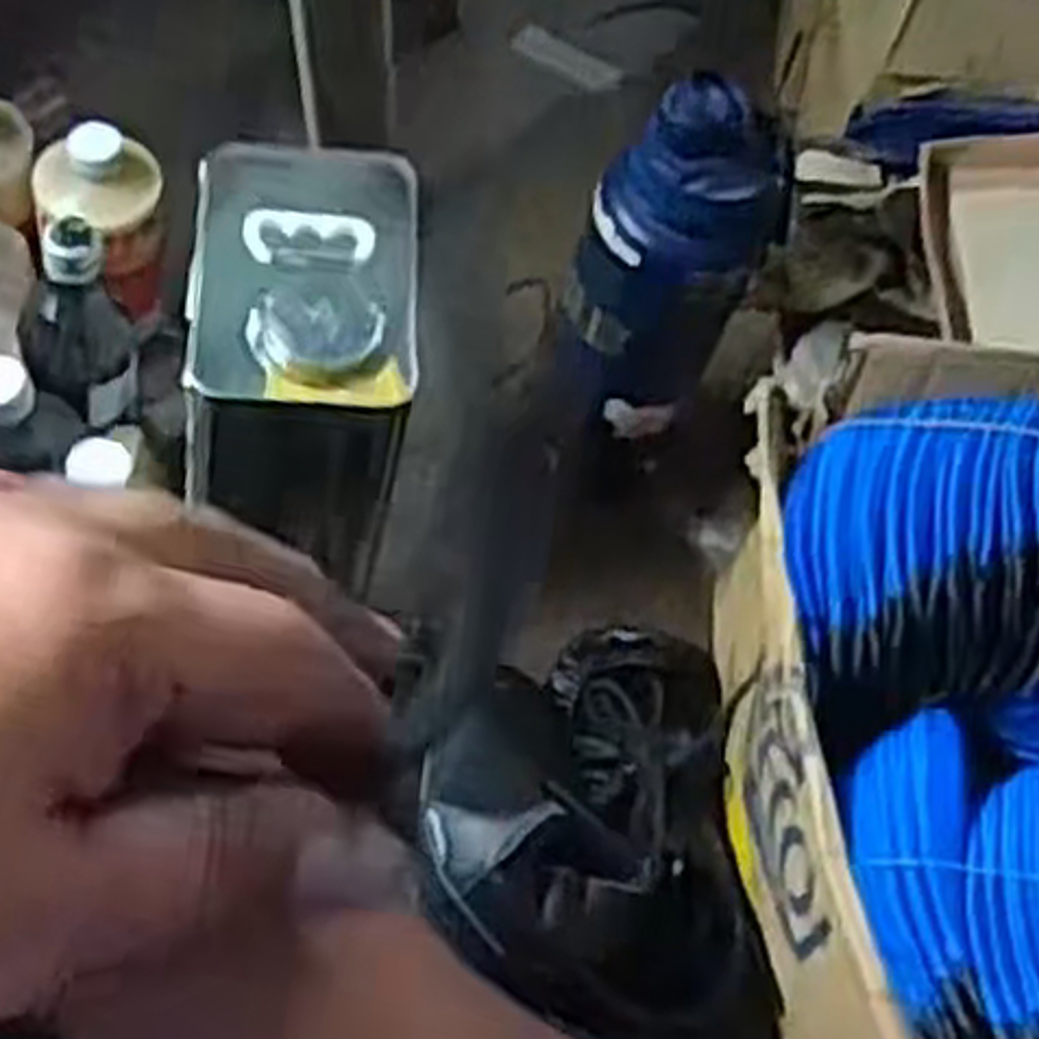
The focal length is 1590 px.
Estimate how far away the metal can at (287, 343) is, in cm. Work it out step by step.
Endpoints: (371, 150), (354, 594)
Actual size ≈ 24.0 cm
Apparent size = √((371 - 354)² + (594 - 150)²) = 444 px
Depth = focal length × actual size / apparent size = 1590 × 24.0 / 444 = 85.9 cm
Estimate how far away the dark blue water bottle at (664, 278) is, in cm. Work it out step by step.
Endpoints: (771, 117), (593, 416)
Actual size ≈ 18.4 cm
Apparent size = √((771 - 593)² + (416 - 117)²) = 348 px
Depth = focal length × actual size / apparent size = 1590 × 18.4 / 348 = 84.1 cm
